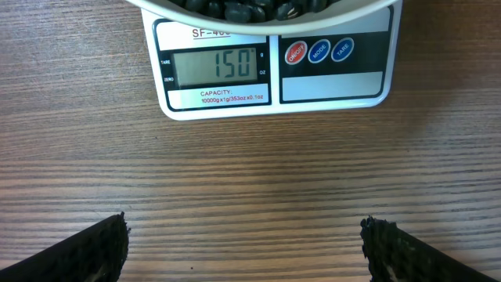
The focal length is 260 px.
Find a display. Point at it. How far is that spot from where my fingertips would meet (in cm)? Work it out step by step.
Where the fingertips would meet: pixel (248, 231), depth ~ 9.5 cm
Display: pixel (218, 66), depth ~ 15.8 cm
Ahead = object depth - fingertip depth = 15.8 - 9.5 = 6.3 cm
Right of the fingertips ~ -2.0 cm
Down from the fingertips ~ -8.1 cm
Total distance = sqrt(ahead**2 + right**2 + down**2) = sqrt(6.3**2 + (-2.0)**2 + (-8.1)**2) = 10.5 cm
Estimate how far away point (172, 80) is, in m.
0.160
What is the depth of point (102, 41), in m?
0.171
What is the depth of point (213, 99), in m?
0.165
